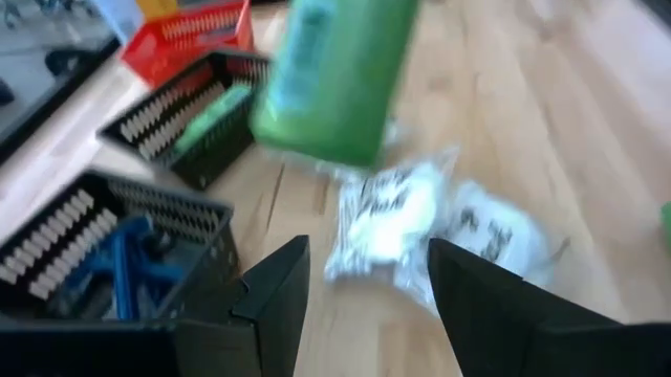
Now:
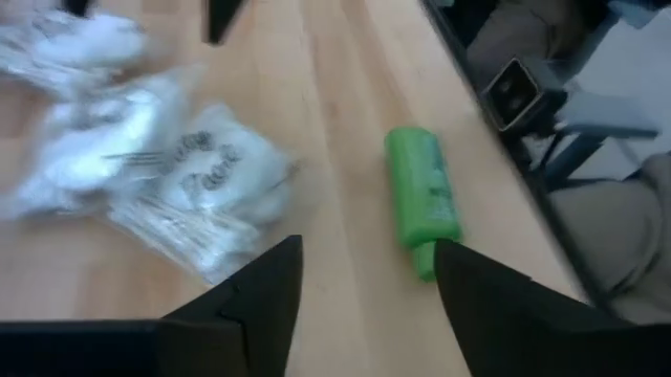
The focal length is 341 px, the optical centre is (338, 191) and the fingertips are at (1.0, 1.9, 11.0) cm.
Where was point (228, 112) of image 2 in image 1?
[479, 188]
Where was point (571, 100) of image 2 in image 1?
out of view
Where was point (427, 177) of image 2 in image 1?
out of view
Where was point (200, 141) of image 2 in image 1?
[466, 217]
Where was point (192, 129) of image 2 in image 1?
[456, 206]
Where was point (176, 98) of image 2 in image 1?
[443, 180]
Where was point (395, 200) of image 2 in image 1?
out of view
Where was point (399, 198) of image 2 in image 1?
out of view
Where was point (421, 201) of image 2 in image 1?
out of view
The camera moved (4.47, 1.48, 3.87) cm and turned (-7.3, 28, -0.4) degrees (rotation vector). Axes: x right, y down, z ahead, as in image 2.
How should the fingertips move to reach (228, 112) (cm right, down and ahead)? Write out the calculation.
In image 1: (479, 188)
Lens distortion: small
Corrected for the turn = (479, 188) rotated by (7.3, -28, 0.4) degrees = (305, 146)
Parallax in x = 305 − 228 = 77 px
Pixels from centre = 305 − 338 = -33 px
Depth = (focal length × move right − pixels from centre × move ahead) ÷ parallax = (341 × 4.47 − (-33) × 3.87) ÷ 77 = (1524.27 − (-127.71)) ÷ 77 = 1651.98 ÷ 77 = 21.5 cm
Right of the camera = (x − centre x) × depth ÷ focal length = (228 − 338) × 21.5 ÷ 341 = -6.9 cm
Down from the camera = (y − centre y) × depth ÷ focal length = (112 − 191) × 21.5 ÷ 341 = -5.0 cm
From the fingertips = (right, down, depth) − fingertips = (-6.9, -5.0, 21.5) − (1.0, 1.9, 11.0) = (-7.9, -6.9, 10.5) cm
If I closed now, would that point be between the fingertips? no
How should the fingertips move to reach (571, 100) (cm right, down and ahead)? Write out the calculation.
In image 1: out of view, so can't triangulate
Estimated depth ≈ 25.4 cm
Right of the camera ≈ 17.7 cm
Down from the camera ≈ -6.9 cm
From the fingertips = (right, down, depth) − fingertips = (17.7, -6.9, 25.4) − (1.0, 1.9, 11.0) = (16.7, -8.8, 14.4) cm
If I closed now, would that point be between the fingertips? no
